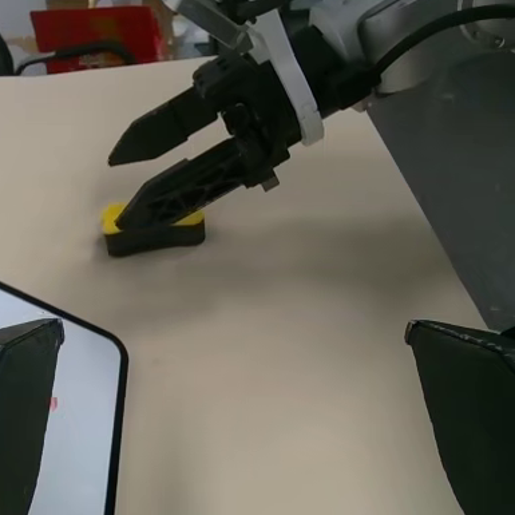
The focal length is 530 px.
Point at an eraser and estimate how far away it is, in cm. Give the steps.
Location: (189, 230)
Edges: (102, 230), (203, 230)
Size in the image = 203 - 102 = 101 px
Actual size ≈ 6.5 cm
Depth = focal length · actual size / size in the image = 530 · 6.5 / 101 = 34.1 cm
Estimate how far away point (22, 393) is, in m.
0.081
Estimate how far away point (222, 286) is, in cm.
32.3
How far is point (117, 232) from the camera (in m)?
0.337
